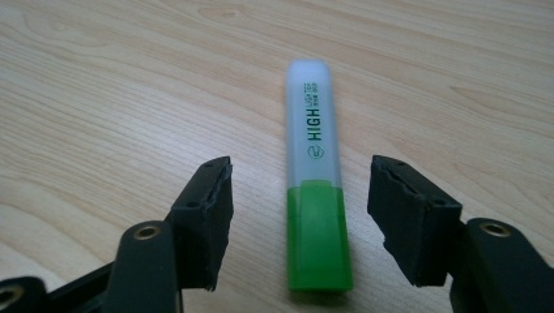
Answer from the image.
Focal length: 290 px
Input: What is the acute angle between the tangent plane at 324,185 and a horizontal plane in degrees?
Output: 4°.
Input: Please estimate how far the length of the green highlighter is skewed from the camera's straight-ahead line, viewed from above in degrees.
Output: 0°.
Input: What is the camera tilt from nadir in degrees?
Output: 31°.
